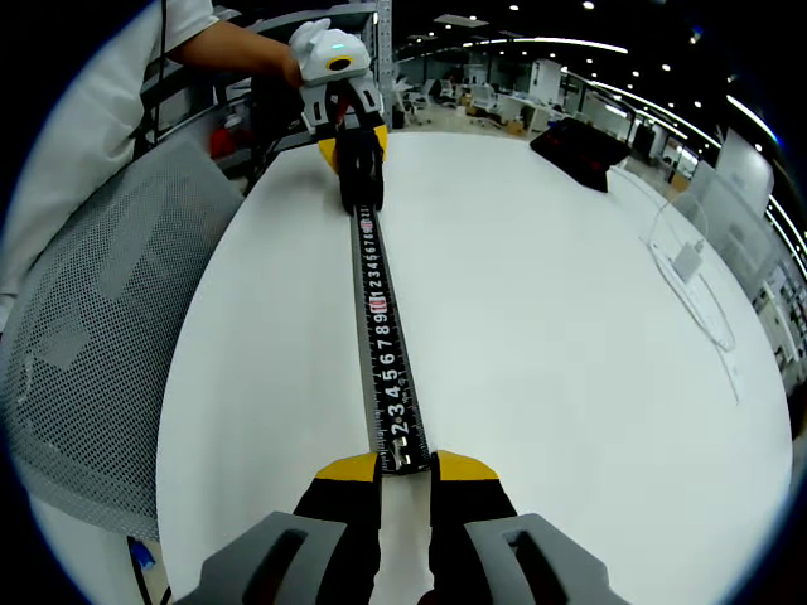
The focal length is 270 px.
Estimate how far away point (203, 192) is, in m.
0.249
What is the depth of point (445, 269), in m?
0.211
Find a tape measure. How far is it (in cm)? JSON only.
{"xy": [396, 412], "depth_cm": 13.1}
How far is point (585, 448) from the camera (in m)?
0.126
